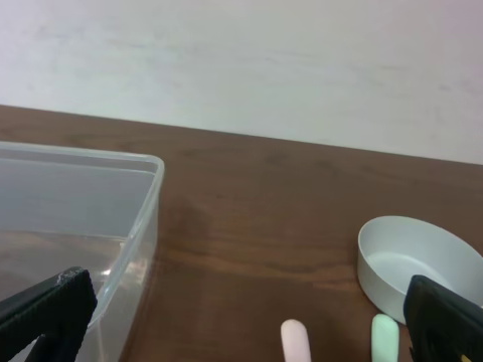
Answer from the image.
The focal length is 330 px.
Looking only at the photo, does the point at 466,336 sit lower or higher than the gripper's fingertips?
lower
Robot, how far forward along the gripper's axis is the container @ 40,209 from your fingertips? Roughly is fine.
22 centimeters
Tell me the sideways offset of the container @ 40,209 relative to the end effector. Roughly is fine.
21 centimeters left
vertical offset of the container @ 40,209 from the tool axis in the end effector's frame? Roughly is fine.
9 centimeters down
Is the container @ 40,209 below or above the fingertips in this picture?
above
